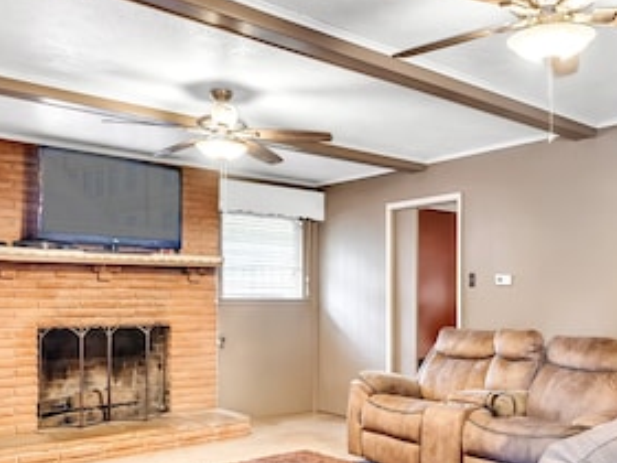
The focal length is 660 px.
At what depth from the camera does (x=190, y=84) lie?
13.7ft

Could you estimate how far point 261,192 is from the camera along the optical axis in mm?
6655

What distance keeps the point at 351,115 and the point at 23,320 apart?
9.77ft

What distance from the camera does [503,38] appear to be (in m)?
3.24

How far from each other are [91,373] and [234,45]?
341 centimetres

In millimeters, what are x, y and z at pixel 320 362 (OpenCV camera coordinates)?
(153, 1424, 7037)

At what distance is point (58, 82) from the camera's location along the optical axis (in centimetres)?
421

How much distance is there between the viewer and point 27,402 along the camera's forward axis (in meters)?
5.33

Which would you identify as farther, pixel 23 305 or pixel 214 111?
pixel 23 305

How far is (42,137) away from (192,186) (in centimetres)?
131

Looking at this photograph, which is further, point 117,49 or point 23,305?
point 23,305

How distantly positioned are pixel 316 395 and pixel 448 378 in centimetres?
253

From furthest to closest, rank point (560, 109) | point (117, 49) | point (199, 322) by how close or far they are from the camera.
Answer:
point (199, 322), point (560, 109), point (117, 49)

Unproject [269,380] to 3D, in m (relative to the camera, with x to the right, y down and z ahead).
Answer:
(-0.37, 1.53, 6.73)

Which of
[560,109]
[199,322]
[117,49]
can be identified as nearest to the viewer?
[117,49]

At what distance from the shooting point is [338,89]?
4155 millimetres

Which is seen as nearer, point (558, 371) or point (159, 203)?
point (558, 371)

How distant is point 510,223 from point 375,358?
2.02m

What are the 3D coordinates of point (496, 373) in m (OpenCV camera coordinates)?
(1.35, 1.02, 4.49)

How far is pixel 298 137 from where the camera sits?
4176 millimetres

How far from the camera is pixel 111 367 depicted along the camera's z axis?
584 centimetres

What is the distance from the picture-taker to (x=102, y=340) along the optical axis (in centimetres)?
581

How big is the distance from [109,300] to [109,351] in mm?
436
